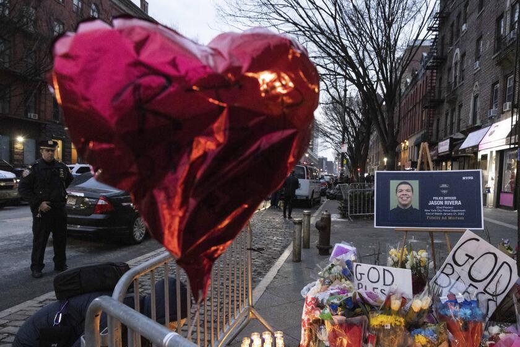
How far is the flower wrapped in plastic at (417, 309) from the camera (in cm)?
227.1
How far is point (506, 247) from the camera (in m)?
3.499
